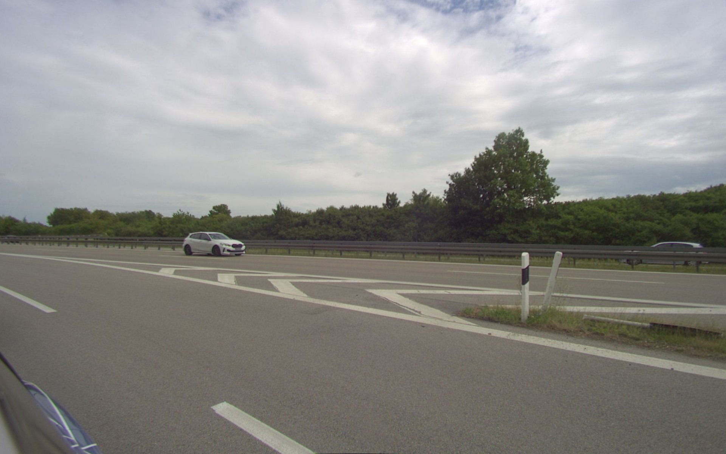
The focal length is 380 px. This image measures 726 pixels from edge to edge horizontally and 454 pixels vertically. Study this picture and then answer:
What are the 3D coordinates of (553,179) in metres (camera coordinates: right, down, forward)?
(19.23, -4.45, 37.09)

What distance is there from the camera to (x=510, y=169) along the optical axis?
124 feet

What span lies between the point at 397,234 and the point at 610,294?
33077 millimetres

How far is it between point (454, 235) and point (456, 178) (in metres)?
5.90

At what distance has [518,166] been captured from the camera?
118ft

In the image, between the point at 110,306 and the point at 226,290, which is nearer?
the point at 110,306

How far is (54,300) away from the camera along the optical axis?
26.5ft

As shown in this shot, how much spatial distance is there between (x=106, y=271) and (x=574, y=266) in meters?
18.6

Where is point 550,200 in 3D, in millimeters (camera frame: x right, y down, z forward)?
(18944, -2396, 37064)

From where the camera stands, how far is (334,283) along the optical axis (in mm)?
10459

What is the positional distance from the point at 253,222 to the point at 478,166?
3147 cm

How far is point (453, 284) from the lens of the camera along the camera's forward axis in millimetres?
10228

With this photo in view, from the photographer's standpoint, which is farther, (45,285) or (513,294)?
(45,285)

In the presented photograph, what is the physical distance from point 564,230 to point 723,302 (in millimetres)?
28173

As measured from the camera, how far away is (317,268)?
15.2m

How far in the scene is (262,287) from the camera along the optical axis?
9930 millimetres

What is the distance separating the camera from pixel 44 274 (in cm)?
1329

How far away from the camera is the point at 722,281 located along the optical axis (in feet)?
36.6

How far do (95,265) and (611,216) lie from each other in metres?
35.3

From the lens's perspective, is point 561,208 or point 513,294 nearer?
point 513,294

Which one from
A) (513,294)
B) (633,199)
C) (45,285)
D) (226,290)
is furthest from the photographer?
(633,199)

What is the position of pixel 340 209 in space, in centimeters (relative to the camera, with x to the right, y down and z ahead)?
(-221, -215, 5050)

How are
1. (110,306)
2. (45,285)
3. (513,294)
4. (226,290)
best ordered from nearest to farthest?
(110,306)
(513,294)
(226,290)
(45,285)
